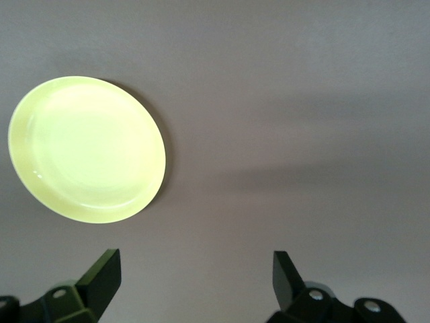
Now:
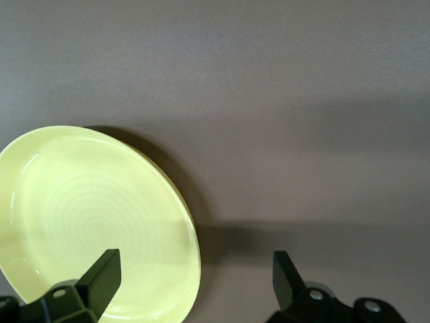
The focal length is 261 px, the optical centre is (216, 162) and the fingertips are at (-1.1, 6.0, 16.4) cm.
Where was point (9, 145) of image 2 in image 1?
[35, 88]
